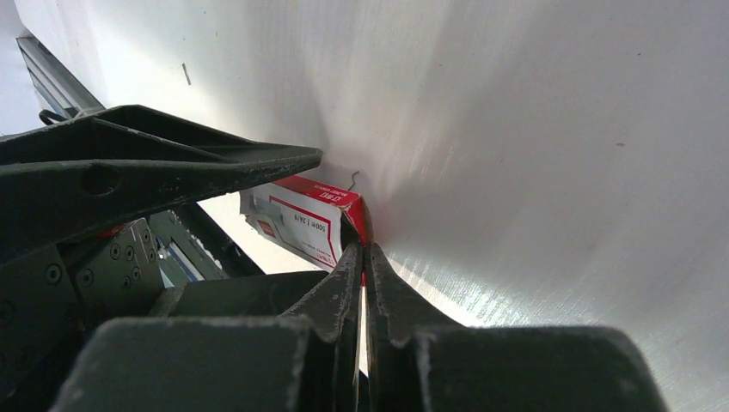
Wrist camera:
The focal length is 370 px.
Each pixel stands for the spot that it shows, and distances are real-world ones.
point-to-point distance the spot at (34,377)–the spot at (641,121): 7 inches
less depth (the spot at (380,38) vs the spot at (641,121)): The spot at (641,121)
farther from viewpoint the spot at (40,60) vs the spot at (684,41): The spot at (40,60)
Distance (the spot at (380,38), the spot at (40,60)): 24 inches
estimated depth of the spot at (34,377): 4 inches
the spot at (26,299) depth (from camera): 4 inches
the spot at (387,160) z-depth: 5 inches
